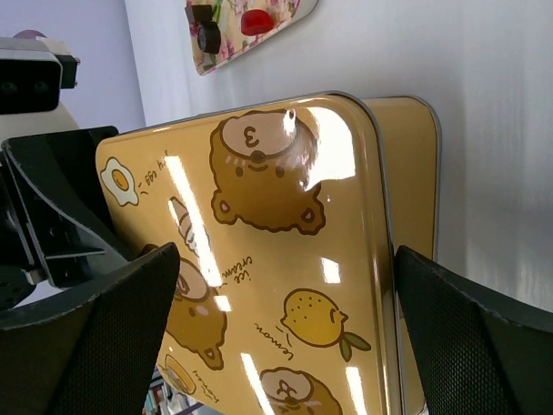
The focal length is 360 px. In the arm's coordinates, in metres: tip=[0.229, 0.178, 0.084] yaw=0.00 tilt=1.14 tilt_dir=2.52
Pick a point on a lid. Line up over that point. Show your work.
Lid: pixel (266, 196)
Spot straight below the gripper: (285, 254)
Offset right in the image ≈ -0.002 m
Offset up in the image ≈ 0.026 m
Image right, in the arm's axes = (cos(yaw), sin(yaw)) = (cos(0.00), sin(0.00)) = (1.000, 0.000)
Image up, in the arm's axes = (-sin(yaw), cos(yaw)) = (0.000, 1.000)
Move = offset right · image right + offset up · image up = -0.002 · (1.000, 0.000) + 0.026 · (0.000, 1.000) = (-0.002, 0.026) m
Goal = tip + move = (0.229, 0.178) + (-0.002, 0.026) = (0.227, 0.204) m
Distance to move = √((-0.002)² + 0.026²) = 0.026 m
Lined up to begin with (within 0.02 m)? 0.026 ≥ 0.02, so no
